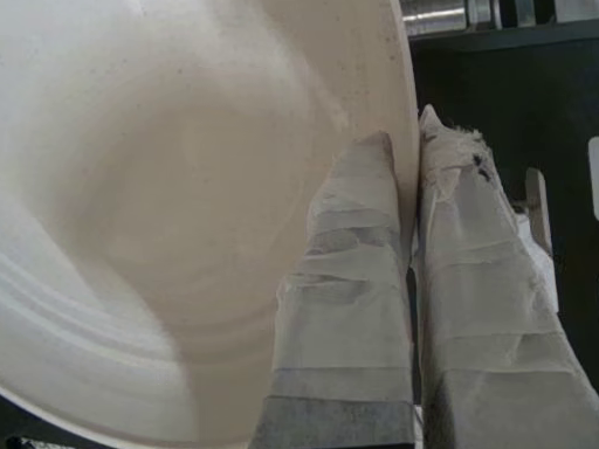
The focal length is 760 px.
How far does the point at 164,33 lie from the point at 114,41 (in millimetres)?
17

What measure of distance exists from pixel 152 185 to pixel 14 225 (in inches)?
1.81

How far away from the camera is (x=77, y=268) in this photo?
22.4 centimetres

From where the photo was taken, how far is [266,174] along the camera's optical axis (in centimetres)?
19.3

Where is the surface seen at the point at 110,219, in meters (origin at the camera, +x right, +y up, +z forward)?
(-0.054, 0.002, 0.219)

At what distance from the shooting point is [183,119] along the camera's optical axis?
0.20 metres

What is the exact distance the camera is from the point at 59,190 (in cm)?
22.2

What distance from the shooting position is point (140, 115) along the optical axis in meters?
0.21

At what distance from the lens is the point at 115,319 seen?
0.22 meters

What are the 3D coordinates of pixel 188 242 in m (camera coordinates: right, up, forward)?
(-0.030, -0.005, 0.212)

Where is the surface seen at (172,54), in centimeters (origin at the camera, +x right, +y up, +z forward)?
(-3.2, 4.4, 19.4)

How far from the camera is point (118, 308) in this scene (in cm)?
22.0

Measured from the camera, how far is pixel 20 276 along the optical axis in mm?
225

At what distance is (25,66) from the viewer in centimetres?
21.3
